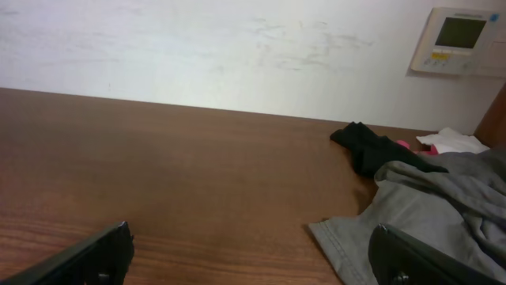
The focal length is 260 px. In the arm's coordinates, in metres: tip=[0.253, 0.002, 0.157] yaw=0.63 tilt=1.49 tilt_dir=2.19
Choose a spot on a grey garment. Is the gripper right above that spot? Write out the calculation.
Grey garment: at (427, 218)
Where the gripper would land: below the picture
Error right in the picture ≈ 0.216 m
Error up in the picture ≈ 0.151 m
Picture right, in the arm's axes = (cos(yaw), sin(yaw)) = (cos(0.63), sin(0.63)) = (0.808, 0.589)
Picture up, in the arm's axes = (-sin(yaw), cos(yaw)) = (-0.589, 0.808)
Move = error right × picture right + error up × picture up = 0.216 × (0.808, 0.589) + 0.151 × (-0.589, 0.808) = (0.086, 0.249) m
New position = tip + move = (0.253, 0.002) + (0.086, 0.249) = (0.339, 0.251) m
Distance to move = √(0.086² + 0.249²) = 0.263 m
Lined up (within 0.02 m)? 0.263 ≥ 0.02, so no
